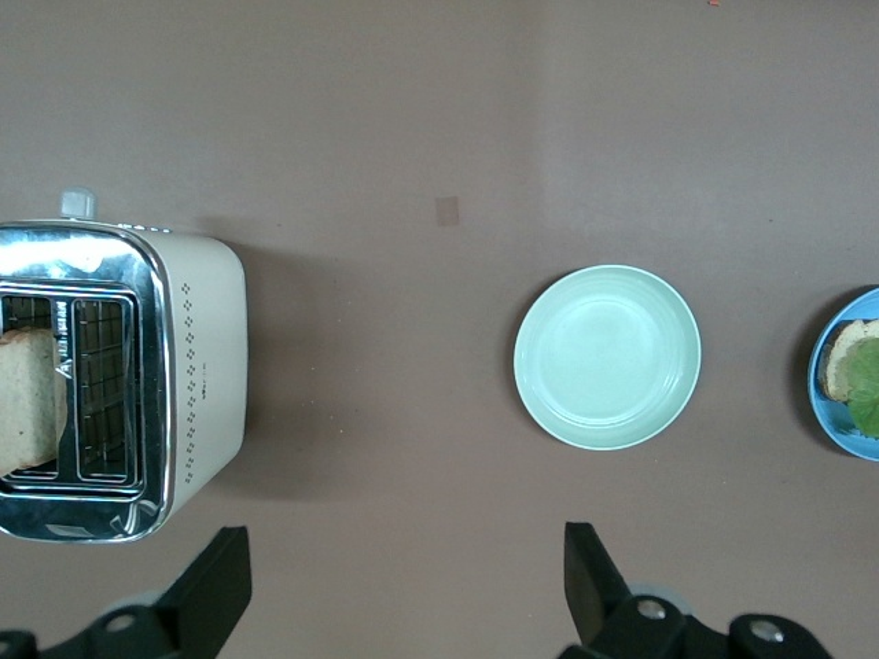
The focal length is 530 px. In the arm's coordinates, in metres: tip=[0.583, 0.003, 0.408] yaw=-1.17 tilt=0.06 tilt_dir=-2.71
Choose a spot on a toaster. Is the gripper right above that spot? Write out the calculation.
Toaster: at (142, 308)
Where the gripper would land: (433, 338)
Error right in the image: about -0.207 m
Error up in the image: about 0.054 m
Image right, in the arm's axes = (cos(yaw), sin(yaw)) = (cos(-1.17), sin(-1.17)) = (0.390, -0.921)
Image up, in the arm's axes = (-sin(yaw), cos(yaw)) = (0.921, 0.390)
Move = error right * image right + error up * image up = -0.207 * (0.390, -0.921) + 0.054 * (0.921, 0.390) = (-0.031, 0.212) m
Goal = tip + move = (0.583, 0.003) + (-0.031, 0.212) = (0.552, 0.215) m
Length of the move = sqrt((-0.031)^2 + 0.212^2) = 0.214 m
Lined up (within 0.02 m)? 0.214 >= 0.02, so no
